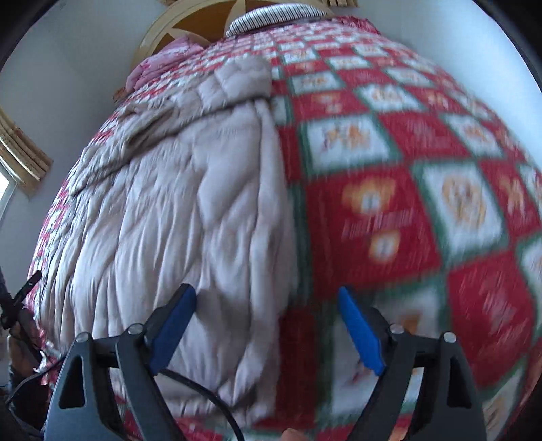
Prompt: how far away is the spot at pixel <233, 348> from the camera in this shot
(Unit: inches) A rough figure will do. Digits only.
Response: 4

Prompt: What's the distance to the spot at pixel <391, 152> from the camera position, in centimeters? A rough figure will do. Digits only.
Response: 13

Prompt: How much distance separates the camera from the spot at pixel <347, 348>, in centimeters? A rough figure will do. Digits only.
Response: 9

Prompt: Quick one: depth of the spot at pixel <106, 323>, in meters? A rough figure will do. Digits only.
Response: 0.11

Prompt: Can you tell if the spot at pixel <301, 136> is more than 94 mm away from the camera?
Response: yes

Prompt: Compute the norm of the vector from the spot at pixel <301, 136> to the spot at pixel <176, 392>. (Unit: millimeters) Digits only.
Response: 213

